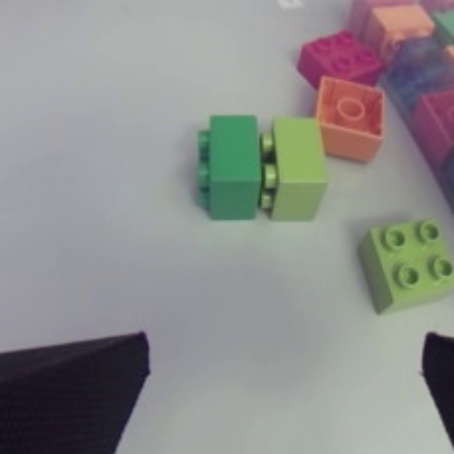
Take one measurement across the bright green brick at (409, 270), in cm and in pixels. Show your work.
Actual span ~ 3.3 cm
Edges: (396, 225), (420, 305)
Span in the image = sqrt((420 - 396)**2 + (305 - 225)**2) = 84 px
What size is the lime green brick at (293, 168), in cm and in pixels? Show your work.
Actual span ~ 4.2 cm
Edges: (293, 117), (293, 219)
Span in the image = 219 - 117 = 102 px
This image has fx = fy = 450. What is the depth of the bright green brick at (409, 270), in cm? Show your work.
Depth = focal length * actual span / span in the image = 450 * 3.3 / 84 = 17.7 cm
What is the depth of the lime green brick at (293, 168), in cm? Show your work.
Depth = focal length * actual span / span in the image = 450 * 4.2 / 102 = 18.5 cm
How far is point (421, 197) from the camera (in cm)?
21.2
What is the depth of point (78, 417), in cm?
6.7
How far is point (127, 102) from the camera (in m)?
0.212
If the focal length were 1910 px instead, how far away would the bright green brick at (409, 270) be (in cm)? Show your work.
Depth = focal length * actual span / span in the image = 1910 * 3.3 / 84 = 75.0 cm
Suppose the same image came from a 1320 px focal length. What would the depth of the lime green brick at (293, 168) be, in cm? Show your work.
Depth = focal length * actual span / span in the image = 1320 * 4.2 / 102 = 54.4 cm
